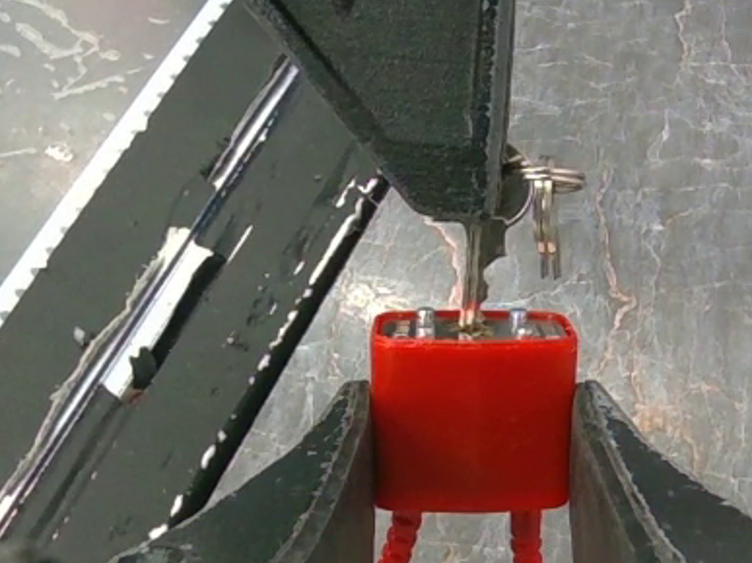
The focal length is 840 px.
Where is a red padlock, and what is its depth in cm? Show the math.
Pixel: (471, 393)
Endpoints: (474, 338), (474, 511)
Span in pixels = 511 − 338 = 173 px
Physical span ≈ 2.9 cm
Distance = focal length × physical span ÷ span in pixels = 840 × 2.9 ÷ 173 = 14.1 cm
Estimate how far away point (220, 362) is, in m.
0.333
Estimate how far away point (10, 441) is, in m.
0.328
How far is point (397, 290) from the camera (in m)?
0.336
